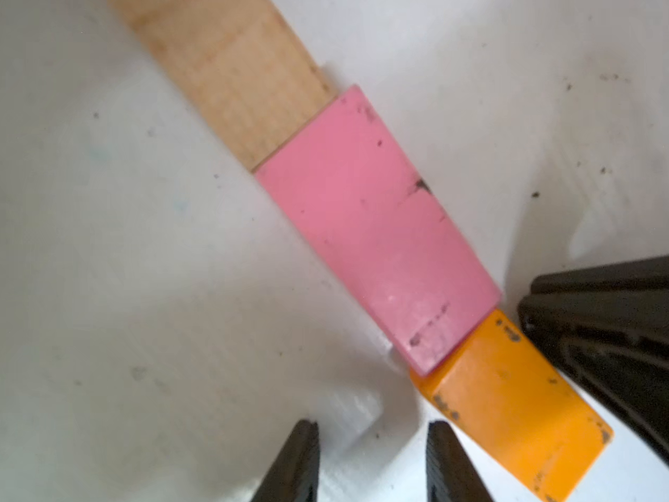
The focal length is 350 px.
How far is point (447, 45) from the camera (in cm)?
8.5
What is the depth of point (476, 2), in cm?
8.5
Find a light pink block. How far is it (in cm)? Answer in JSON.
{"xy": [374, 231], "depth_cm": 7.9}
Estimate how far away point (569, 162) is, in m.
0.097
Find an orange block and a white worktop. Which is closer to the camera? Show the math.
Orange block: at (511, 411), depth ~ 9.3 cm
White worktop: at (35, 253), depth ~ 7.2 cm
Comparison: 7.2 < 9.3
Answer: white worktop
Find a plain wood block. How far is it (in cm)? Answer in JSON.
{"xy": [210, 38], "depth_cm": 6.8}
